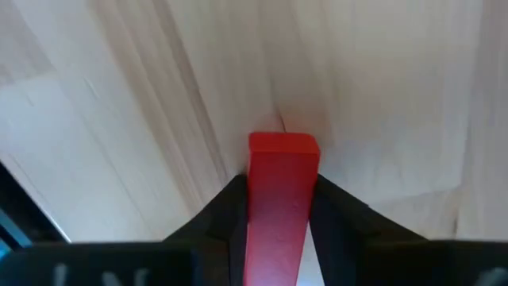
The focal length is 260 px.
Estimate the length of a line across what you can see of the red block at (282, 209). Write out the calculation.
Physical size ≈ 2.1 cm
Opposite edges: (248, 208), (309, 211)
Size in the image = √((309 − 248)² + (211 − 208)²) = 61 px
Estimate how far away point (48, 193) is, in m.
0.11
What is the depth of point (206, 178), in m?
0.10
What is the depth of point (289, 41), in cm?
8.1
